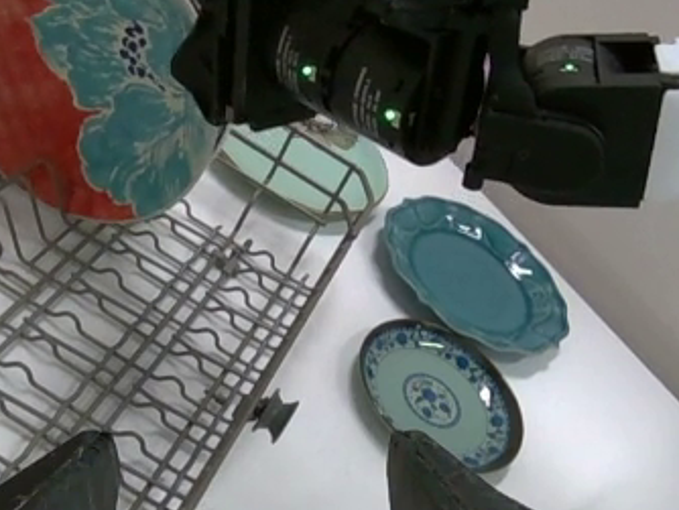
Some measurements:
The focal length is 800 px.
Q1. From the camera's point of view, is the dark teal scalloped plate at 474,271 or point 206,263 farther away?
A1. The dark teal scalloped plate at 474,271.

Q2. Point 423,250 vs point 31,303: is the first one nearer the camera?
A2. No.

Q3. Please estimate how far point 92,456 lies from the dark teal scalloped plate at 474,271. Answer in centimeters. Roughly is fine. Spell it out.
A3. Seventy centimetres.

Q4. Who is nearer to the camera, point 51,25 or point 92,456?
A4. Point 92,456.

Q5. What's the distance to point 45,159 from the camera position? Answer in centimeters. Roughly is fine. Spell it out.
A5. Fifty-eight centimetres.

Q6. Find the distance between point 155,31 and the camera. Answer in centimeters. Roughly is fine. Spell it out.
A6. Fifty-one centimetres.

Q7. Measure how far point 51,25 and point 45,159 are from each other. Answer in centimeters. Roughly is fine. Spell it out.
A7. Ten centimetres.

